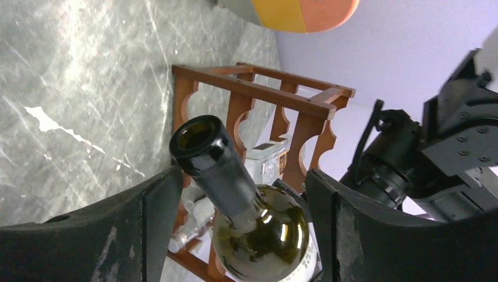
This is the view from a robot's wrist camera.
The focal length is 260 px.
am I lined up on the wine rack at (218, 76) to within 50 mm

Nope.

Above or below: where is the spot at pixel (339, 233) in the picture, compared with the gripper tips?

Below.

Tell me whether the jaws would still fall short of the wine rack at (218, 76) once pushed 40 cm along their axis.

Nope.

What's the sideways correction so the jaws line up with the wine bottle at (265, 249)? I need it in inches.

0.5 right

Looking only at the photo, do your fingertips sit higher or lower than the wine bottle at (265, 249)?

Higher.

